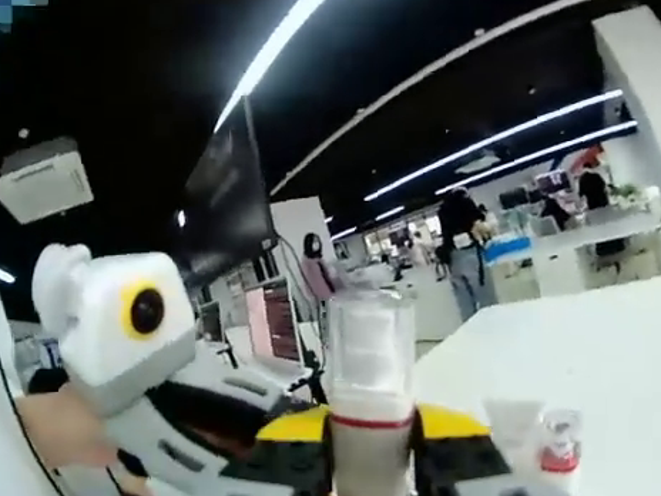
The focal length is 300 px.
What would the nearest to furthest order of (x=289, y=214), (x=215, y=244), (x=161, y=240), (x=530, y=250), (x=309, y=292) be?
(x=215, y=244) < (x=530, y=250) < (x=309, y=292) < (x=161, y=240) < (x=289, y=214)

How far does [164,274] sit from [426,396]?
65.2 centimetres

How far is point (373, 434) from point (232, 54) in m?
2.36

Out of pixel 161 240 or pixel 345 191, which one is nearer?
pixel 161 240

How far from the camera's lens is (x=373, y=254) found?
17.233 ft

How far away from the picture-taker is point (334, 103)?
9.461ft

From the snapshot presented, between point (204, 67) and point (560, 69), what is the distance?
12.218ft

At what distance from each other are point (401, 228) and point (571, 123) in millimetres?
3839

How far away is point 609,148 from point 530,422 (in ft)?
18.92

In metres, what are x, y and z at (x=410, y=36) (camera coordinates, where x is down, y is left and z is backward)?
(-1.799, -0.584, -1.979)

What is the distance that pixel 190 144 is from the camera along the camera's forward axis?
2629 millimetres

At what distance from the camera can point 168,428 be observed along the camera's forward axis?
101 mm

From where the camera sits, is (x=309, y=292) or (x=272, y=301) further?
(x=309, y=292)

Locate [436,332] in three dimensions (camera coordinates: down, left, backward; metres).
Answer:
(0.874, -1.087, -2.858)

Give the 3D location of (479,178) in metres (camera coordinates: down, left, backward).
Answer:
(-1.385, -2.786, -5.100)

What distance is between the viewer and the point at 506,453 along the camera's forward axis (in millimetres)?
197

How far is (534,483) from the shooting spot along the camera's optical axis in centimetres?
4.0

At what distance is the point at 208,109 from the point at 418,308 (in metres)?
2.83

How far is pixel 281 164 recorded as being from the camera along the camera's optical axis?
13.225 ft

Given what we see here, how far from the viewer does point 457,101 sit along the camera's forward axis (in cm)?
312.3

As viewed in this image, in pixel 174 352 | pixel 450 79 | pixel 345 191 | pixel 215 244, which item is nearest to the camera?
pixel 174 352

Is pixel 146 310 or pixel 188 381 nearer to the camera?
pixel 146 310

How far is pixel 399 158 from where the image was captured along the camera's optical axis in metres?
4.64
